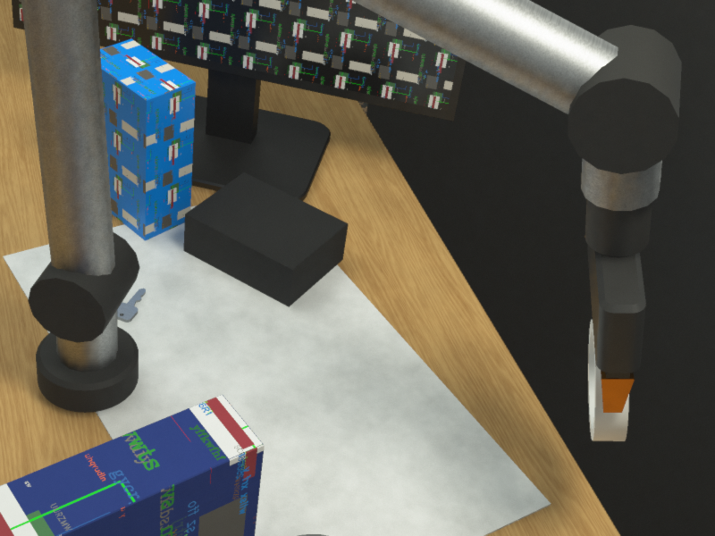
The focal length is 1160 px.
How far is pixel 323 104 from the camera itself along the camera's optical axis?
145.6cm

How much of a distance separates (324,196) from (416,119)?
81.5 cm

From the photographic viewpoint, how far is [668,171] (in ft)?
4.527

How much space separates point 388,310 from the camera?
1170mm

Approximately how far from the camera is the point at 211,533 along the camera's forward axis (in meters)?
0.839

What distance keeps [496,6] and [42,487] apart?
423 millimetres

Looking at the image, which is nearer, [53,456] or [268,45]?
[53,456]

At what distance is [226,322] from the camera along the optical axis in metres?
1.123

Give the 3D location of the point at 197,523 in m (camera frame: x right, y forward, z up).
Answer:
(-0.112, 0.821, -0.180)

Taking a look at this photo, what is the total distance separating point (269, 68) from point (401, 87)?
0.146 metres

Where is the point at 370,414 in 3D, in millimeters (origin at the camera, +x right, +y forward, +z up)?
(12, 1053, -133)

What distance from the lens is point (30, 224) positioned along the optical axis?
3.952 ft

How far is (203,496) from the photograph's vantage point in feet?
2.640

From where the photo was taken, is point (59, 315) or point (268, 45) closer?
point (59, 315)

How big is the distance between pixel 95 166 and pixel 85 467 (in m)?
0.234

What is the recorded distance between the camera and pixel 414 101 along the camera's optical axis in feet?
4.125

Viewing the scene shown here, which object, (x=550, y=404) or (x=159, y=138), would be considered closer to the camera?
(x=159, y=138)

